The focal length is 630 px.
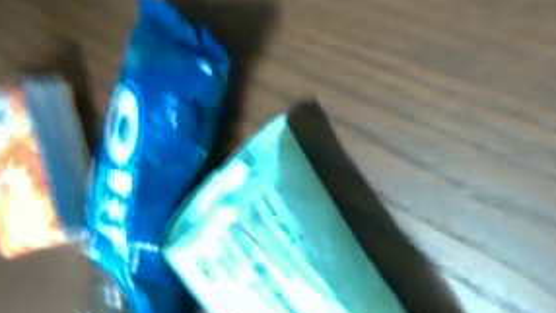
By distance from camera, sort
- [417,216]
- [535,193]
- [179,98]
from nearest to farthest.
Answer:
[535,193] → [417,216] → [179,98]

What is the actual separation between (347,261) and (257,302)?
3.5 centimetres

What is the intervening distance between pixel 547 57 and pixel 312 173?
0.097 m

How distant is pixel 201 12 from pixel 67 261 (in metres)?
0.151

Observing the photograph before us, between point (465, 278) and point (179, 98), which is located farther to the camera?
point (179, 98)

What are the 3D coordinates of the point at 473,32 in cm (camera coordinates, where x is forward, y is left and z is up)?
(20.9, -6.7, 4.3)

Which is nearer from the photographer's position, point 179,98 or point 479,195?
point 479,195

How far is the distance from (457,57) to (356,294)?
0.294ft

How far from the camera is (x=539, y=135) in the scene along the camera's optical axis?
20.0 cm

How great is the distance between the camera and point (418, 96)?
0.224 meters

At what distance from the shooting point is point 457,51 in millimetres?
213

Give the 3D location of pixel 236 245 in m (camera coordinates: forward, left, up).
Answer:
(0.234, 0.013, -0.032)

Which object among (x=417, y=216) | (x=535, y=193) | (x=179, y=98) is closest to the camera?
(x=535, y=193)

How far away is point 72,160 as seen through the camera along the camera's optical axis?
31.3 cm

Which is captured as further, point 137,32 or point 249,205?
point 137,32

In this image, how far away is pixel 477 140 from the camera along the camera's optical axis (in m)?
0.213

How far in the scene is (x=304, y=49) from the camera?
0.816 ft

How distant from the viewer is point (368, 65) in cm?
23.3

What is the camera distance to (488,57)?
20.7cm

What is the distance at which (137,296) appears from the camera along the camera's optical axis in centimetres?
27.4

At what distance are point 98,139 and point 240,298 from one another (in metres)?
0.124

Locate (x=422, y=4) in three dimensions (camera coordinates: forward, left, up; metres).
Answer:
(0.218, -0.051, 0.054)

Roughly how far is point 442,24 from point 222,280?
12.2 cm
